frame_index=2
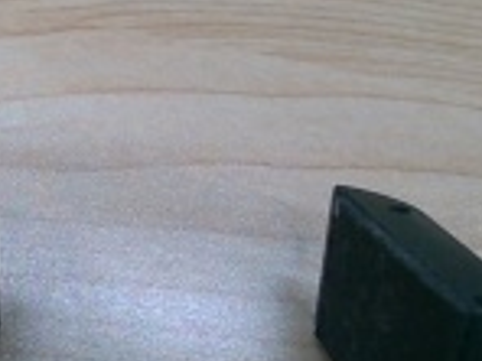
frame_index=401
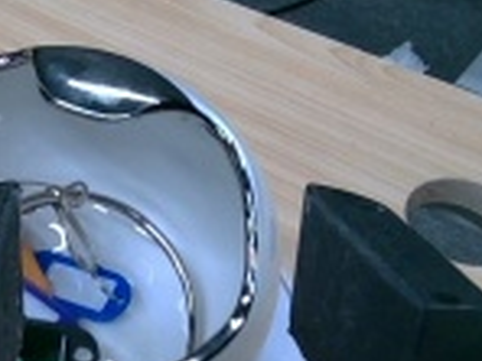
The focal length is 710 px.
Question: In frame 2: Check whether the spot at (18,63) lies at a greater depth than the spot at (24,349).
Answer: Yes.

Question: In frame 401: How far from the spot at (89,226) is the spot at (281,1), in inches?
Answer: Taking depth into account, the spot at (281,1) and the spot at (89,226) are 55.6 in apart.

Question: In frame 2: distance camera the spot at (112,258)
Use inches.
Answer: The spot at (112,258) appears at a camera distance of 4.5 in.

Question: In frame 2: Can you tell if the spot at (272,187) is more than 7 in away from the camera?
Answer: No.

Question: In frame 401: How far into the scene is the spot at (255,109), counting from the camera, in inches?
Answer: The spot at (255,109) appears at a camera distance of 14.6 in.

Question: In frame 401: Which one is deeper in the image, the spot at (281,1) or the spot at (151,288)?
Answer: From the camera's viewpoint, the farther of the spot at (151,288) and the spot at (281,1) is the spot at (281,1).

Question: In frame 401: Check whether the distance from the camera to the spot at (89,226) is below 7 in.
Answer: No.

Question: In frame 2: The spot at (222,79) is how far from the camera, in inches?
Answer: The spot at (222,79) lies at roughly 5.4 in from the camera.

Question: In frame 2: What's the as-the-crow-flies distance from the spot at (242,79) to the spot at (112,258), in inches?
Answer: The vector from the spot at (242,79) to the spot at (112,258) has a length of 1.8 in.

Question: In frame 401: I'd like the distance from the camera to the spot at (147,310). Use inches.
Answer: The spot at (147,310) sits 10.0 in from the camera.

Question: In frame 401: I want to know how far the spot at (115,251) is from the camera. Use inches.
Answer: The estimated depth of the spot at (115,251) from the camera is 10.2 in.

